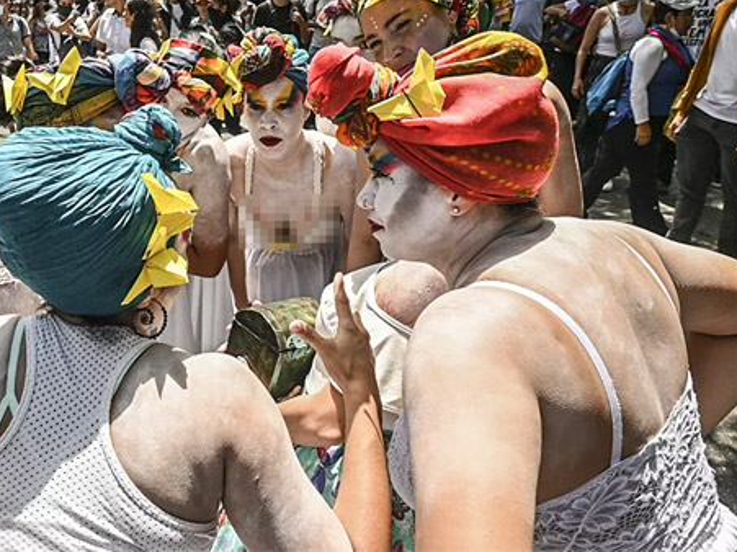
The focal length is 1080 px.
* **the point at (674, 454) / the yellow fabric knot @ (162, 234) distance:** 0.88 metres
* **sensor-to-yellow fabric knot @ (162, 234) distance:** 1.69 metres
* **farther of the point at (353, 381) and the point at (433, 446):** The point at (353, 381)
* **camera range to the point at (448, 335):** 1.58 metres
* **the point at (674, 454) depth:** 1.72 metres
